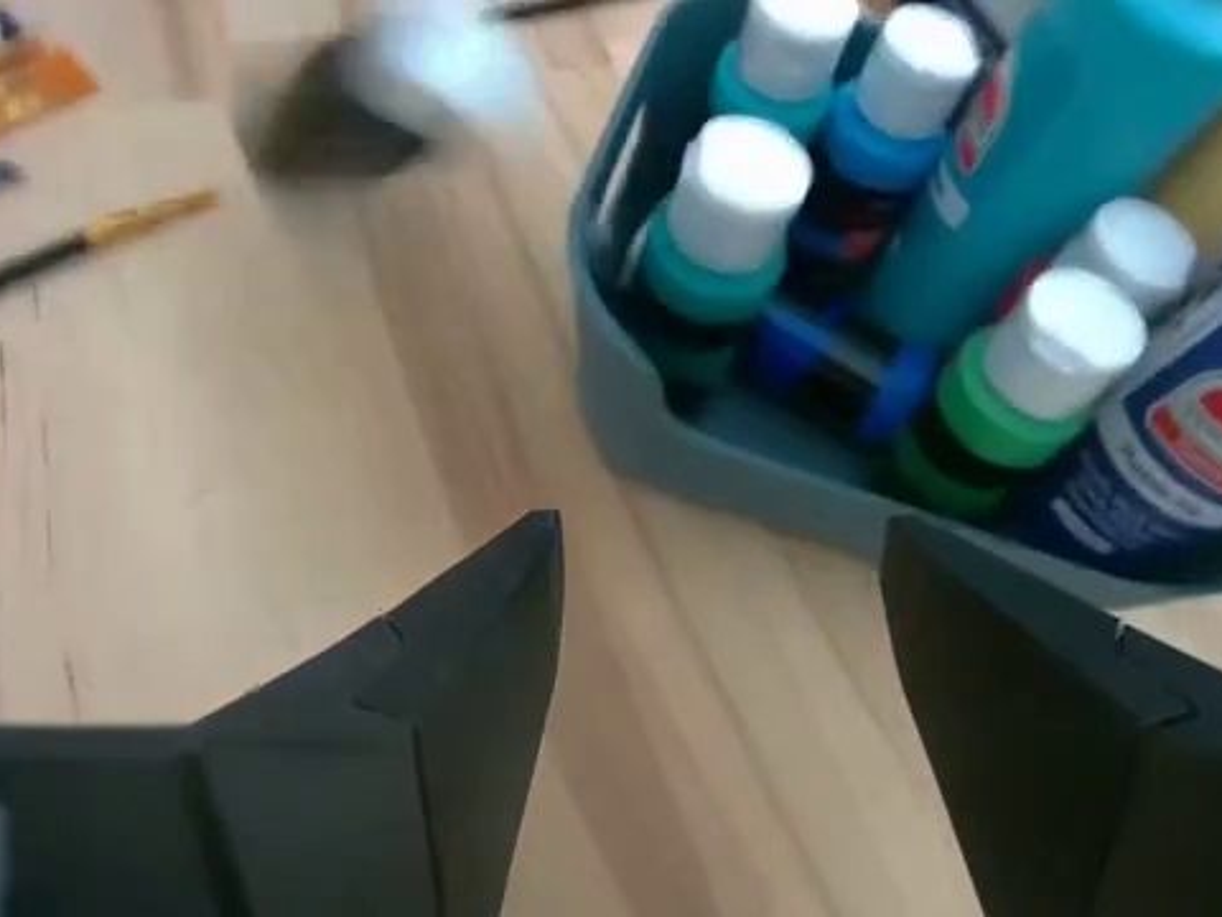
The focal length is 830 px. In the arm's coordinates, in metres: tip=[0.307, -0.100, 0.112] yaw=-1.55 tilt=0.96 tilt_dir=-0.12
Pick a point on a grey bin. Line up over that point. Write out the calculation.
Grey bin: at (749, 462)
Spot straight below the gripper: (608, 795)
Gap right in the picture ≈ 0.023 m
Gap up in the picture ≈ 0.067 m
Picture right, in the arm's axes = (cos(yaw), sin(yaw)) = (cos(-1.55), sin(-1.55)) = (0.021, -1.000)
Picture up, in the arm's axes = (-sin(yaw), cos(yaw)) = (1.000, 0.021)
Move = gap right × picture right + gap up × picture up = 0.023 × (0.021, -1.000) + 0.067 × (1.000, 0.021) = (0.067, -0.022) m
Goal = tip + move = (0.307, -0.100) + (0.067, -0.022) = (0.374, -0.122) m
Length of the move = √(0.067² + (-0.022)²) = 0.071 m
Already lined up (within 0.02 m)? 0.071 ≥ 0.02, so no
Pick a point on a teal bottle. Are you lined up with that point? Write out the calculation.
Teal bottle: at (1121, 72)
Spot straight below the gripper: (608, 795)
Gap right in the picture ≈ 0.086 m
Gap up in the picture ≈ 0.122 m
Picture right, in the arm's axes = (cos(yaw), sin(yaw)) = (cos(-1.55), sin(-1.55)) = (0.021, -1.000)
Picture up, in the arm's axes = (-sin(yaw), cos(yaw)) = (1.000, 0.021)
Move = gap right × picture right + gap up × picture up = 0.086 × (0.021, -1.000) + 0.122 × (1.000, 0.021) = (0.124, -0.083) m
Goal = tip + move = (0.307, -0.100) + (0.124, -0.083) = (0.431, -0.183) m
Length of the move = √(0.124² + (-0.083)²) = 0.149 m
Lined up (within 0.02 m)? 0.149 ≥ 0.02, so no
